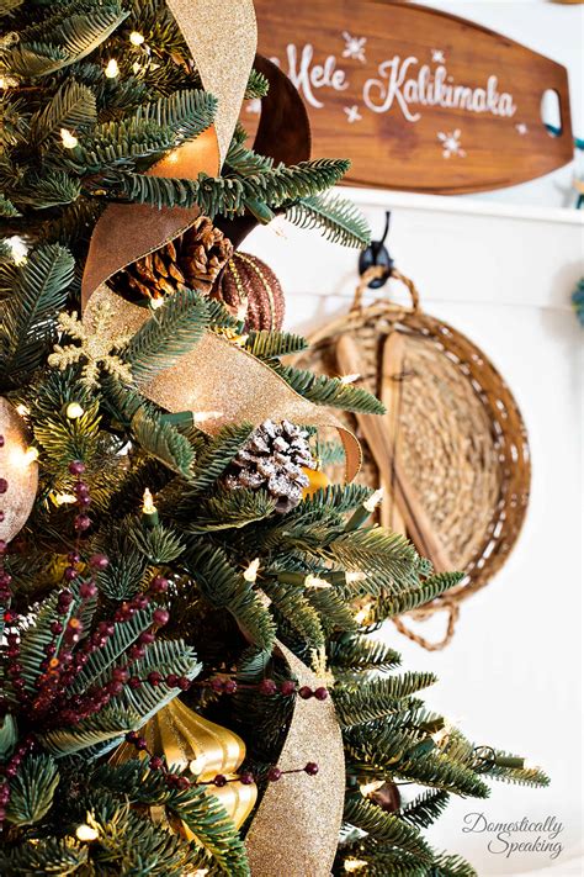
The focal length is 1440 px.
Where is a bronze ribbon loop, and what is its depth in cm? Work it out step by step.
Position in the image: (222, 382)
Opposite edges: (86, 313), (360, 454)
Size in pixels = √((360 − 86)² + (454 − 313)²) = 308 px
Real size ≈ 20.2 cm
Distance from the camera = focal length × real size / size in pixels = 1440 × 20.2 / 308 = 94.4 cm
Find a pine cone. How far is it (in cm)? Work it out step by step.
Position in the image: (178, 264)
Opposite edges: (116, 291), (229, 241)
Size in pixels = √((229 − 116)² + (291 − 241)²) = 124 px
Real size ≈ 8.5 cm
Distance from the camera = focal length × real size / size in pixels = 1440 × 8.5 / 124 = 98.7 cm
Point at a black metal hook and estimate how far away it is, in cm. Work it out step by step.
Position in the image: (377, 257)
Opposite edges: (372, 289), (387, 210)
Size in pixels = √((387 − 372)² + (289 − 210)²) = 80 px
Real size ≈ 11.8 cm
Distance from the camera = focal length × real size / size in pixels = 1440 × 11.8 / 80 = 212.4 cm
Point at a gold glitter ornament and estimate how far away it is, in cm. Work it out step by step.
Position in the image: (197, 757)
Opposite edges: (150, 719), (253, 804)
Size in pixels = √((253 − 150)² + (804 − 719)²) = 134 px
Real size ≈ 8.3 cm
Distance from the camera = focal length × real size / size in pixels = 1440 × 8.3 / 134 = 89.2 cm
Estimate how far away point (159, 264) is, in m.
0.990
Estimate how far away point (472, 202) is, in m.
2.179
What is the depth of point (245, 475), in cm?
92.0
